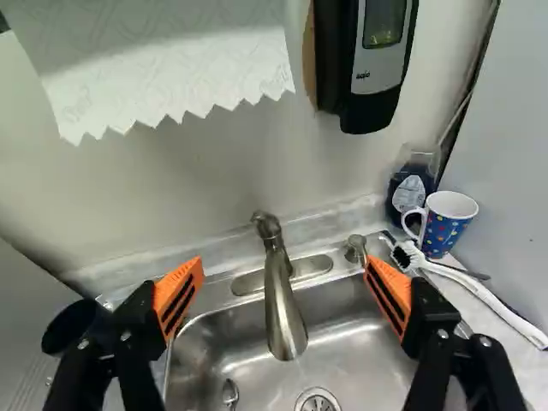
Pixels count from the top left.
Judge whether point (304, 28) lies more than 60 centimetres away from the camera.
No.

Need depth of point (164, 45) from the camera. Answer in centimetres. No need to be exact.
16

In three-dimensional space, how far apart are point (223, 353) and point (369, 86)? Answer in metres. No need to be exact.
0.67

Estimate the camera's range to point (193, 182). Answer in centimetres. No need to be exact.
43

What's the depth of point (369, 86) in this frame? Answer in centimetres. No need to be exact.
29

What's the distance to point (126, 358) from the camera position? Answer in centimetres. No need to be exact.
9

